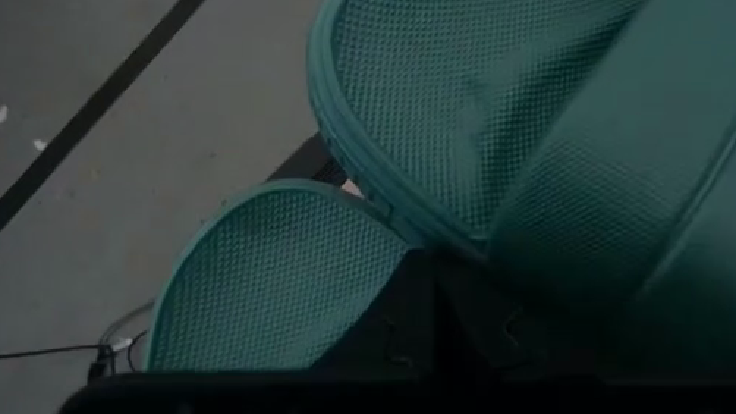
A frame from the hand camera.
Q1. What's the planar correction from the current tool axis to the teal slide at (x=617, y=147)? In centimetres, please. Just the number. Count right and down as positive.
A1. [+3.8, -3.1]

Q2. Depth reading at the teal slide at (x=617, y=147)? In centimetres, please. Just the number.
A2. 9.8

